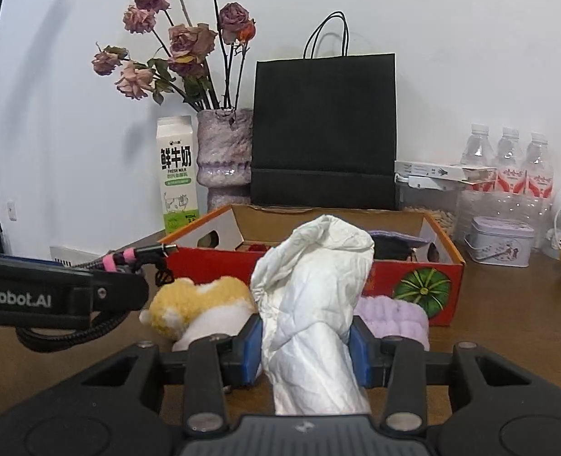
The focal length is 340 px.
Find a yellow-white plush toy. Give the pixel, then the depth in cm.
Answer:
[196,301], 27.9 cm

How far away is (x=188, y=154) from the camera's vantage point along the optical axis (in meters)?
0.62

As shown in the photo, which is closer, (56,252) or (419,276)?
(419,276)

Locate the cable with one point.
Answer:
[123, 260]

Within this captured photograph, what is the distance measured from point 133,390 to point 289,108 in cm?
55.3

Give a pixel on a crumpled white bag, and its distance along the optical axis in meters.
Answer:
[315, 292], 0.128 meters

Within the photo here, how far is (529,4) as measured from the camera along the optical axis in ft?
1.38

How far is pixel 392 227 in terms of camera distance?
51.2 centimetres

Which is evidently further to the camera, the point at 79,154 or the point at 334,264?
the point at 79,154

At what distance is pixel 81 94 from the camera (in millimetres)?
885

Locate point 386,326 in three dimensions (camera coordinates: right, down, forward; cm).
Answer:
(8.1, 7.6, 24.4)

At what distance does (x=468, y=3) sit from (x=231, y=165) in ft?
1.87

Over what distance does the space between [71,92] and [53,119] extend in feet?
0.49

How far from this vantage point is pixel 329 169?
0.56 m

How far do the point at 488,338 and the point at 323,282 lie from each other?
0.832ft

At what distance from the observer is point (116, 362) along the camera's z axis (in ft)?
0.25

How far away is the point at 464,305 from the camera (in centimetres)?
34.7

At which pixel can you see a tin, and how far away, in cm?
(501,240), 44.7 cm

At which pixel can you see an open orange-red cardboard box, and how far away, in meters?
(443, 241), 0.369 meters

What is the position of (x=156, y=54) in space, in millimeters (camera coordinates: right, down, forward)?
(-328, -448, 753)

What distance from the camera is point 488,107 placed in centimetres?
52.0

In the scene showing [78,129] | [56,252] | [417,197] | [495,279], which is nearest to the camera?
[495,279]
